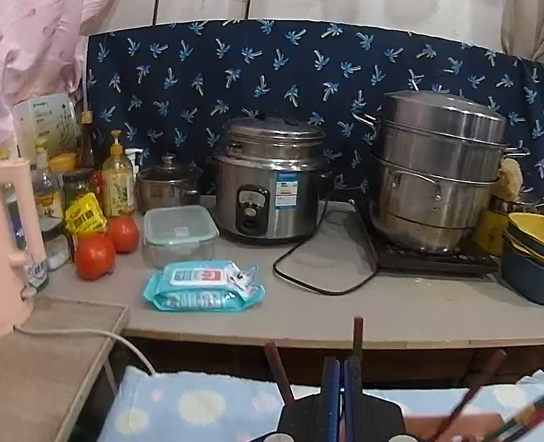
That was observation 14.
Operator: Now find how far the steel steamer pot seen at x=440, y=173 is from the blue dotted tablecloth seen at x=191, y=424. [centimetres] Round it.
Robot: 60 cm
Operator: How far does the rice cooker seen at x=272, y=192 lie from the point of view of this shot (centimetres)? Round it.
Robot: 80 cm
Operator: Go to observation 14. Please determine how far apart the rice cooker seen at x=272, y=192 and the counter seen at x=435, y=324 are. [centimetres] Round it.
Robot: 41 cm
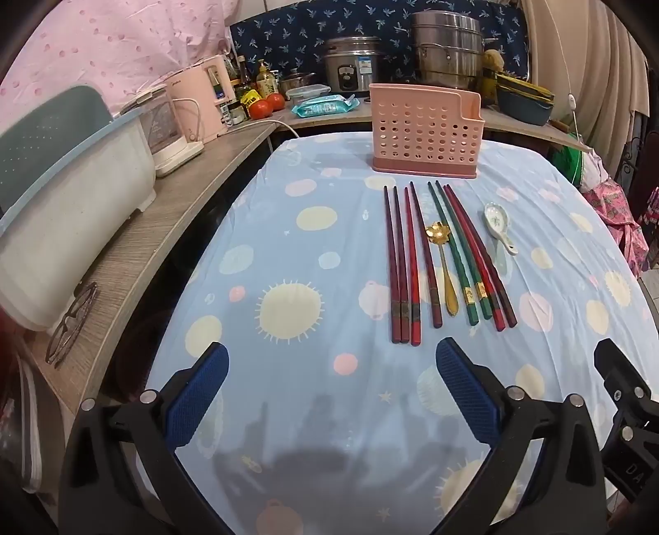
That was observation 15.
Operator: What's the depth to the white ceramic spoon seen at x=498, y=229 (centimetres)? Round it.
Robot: 27 cm
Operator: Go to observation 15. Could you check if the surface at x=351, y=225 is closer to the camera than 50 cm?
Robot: yes
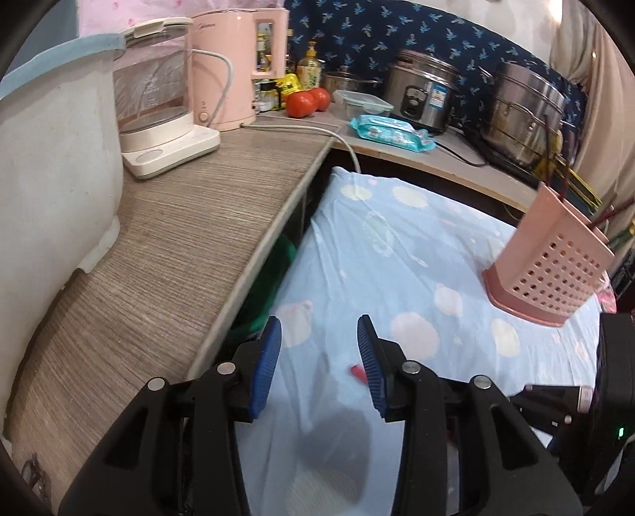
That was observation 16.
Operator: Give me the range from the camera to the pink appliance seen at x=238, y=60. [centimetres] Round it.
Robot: 30 cm
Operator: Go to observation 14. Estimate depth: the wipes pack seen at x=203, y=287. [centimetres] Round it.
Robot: 61 cm
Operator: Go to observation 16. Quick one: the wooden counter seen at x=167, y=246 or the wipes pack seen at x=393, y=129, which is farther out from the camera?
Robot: the wipes pack
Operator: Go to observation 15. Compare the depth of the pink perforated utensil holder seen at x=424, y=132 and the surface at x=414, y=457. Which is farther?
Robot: the pink perforated utensil holder seen at x=424, y=132
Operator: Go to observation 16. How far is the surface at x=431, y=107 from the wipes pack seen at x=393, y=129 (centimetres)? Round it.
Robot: 28 cm
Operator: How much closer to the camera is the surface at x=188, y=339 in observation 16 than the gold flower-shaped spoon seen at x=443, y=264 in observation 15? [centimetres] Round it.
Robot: 12 cm
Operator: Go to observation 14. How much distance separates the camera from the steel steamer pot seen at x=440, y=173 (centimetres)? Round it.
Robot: 68 cm
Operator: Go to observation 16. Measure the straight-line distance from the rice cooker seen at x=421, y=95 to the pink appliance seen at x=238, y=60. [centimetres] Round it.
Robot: 53 cm
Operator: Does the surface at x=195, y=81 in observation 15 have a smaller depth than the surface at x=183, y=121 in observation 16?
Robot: no
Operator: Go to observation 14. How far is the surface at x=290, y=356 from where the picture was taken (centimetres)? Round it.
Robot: 59 cm
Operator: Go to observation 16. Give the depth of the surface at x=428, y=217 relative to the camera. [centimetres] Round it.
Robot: 32 cm
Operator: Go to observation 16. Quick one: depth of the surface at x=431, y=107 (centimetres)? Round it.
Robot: 58 cm
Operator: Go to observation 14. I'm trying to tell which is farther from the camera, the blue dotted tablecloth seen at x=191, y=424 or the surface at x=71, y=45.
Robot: the surface at x=71, y=45
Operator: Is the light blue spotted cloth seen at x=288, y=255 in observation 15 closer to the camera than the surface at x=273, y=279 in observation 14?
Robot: yes
